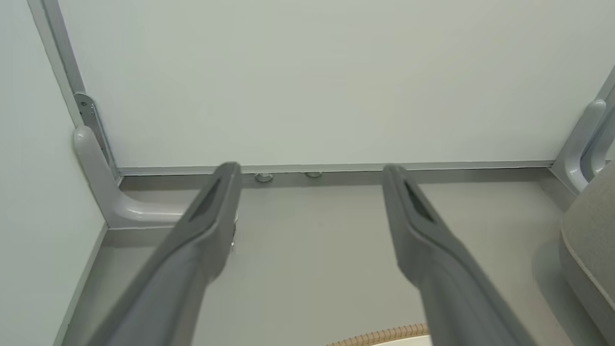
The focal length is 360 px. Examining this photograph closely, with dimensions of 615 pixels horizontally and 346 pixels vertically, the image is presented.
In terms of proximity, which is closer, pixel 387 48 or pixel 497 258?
pixel 387 48

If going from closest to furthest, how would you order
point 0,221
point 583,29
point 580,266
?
point 0,221 < point 580,266 < point 583,29

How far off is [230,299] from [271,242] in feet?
0.426

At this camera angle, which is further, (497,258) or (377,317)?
(497,258)

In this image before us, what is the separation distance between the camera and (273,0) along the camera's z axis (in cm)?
50.9

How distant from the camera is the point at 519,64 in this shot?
0.633m

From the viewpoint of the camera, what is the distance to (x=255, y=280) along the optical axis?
614mm

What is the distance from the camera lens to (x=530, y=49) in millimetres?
616

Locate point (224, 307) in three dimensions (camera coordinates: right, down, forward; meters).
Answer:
(-0.129, 0.212, 0.573)

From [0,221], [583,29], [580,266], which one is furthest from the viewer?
[583,29]

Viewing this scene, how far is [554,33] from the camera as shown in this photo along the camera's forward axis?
601 mm

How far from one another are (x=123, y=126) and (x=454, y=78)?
0.597 meters

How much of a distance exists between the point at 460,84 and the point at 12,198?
2.237ft

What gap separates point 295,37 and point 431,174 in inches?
19.37

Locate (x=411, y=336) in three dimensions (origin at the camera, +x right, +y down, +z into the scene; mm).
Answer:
(120, 187, 416)

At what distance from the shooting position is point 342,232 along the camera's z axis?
70.3 centimetres

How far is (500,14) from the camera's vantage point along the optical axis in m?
0.567

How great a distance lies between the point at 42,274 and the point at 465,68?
700 mm

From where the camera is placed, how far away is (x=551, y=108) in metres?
0.709

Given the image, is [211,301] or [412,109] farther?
[412,109]

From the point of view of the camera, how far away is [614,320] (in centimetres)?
49.4

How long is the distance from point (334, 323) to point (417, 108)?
16.03 inches

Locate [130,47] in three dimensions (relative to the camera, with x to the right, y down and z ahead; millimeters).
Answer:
(-269, -193, 528)
